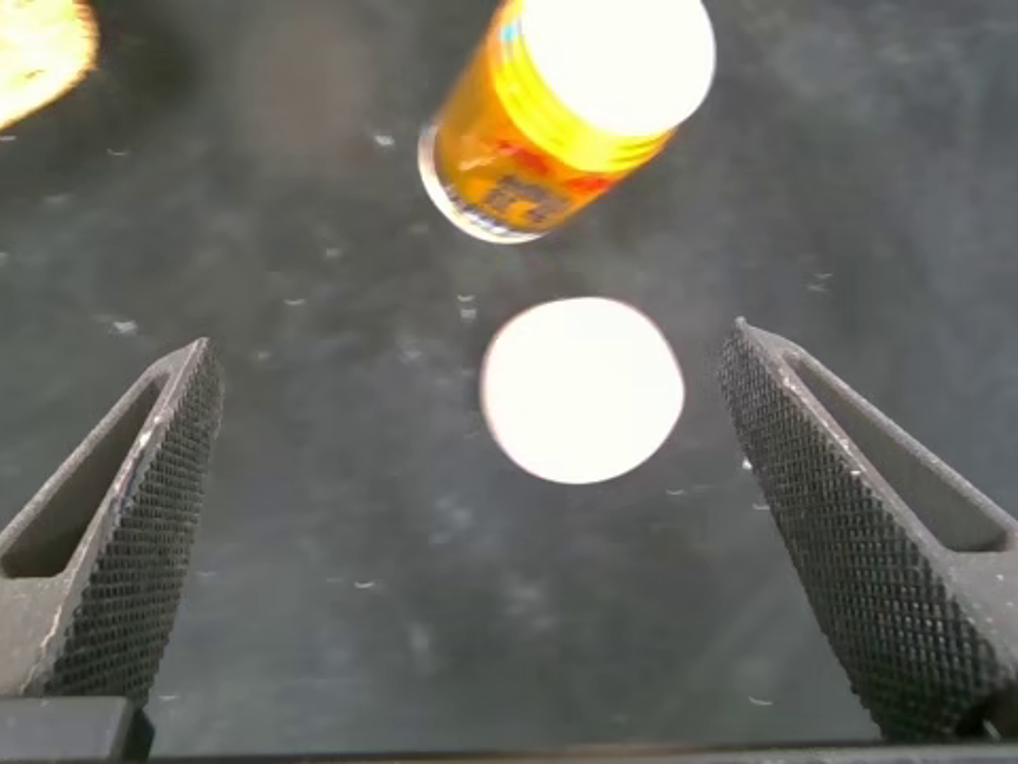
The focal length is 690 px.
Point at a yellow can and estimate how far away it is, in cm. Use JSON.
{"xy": [567, 107], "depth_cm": 19.0}
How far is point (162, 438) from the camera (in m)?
0.095
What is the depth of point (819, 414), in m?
0.094
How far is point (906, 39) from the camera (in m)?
0.362
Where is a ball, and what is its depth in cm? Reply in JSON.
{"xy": [584, 391], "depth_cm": 23.9}
